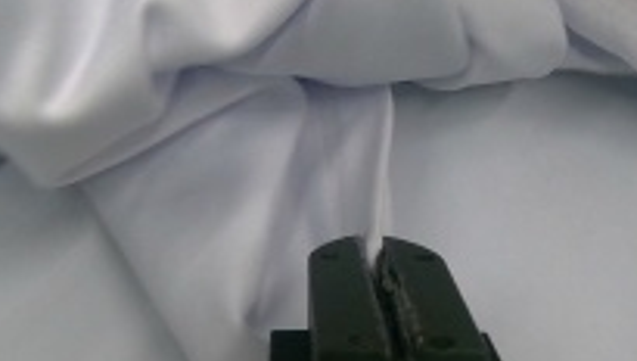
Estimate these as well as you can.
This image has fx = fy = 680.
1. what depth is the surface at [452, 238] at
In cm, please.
12.5
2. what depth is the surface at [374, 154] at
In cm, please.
13.3
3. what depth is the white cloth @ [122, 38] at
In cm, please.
11.1
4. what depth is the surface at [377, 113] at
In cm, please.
14.1
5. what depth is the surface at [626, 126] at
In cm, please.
15.1
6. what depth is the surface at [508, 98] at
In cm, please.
15.5
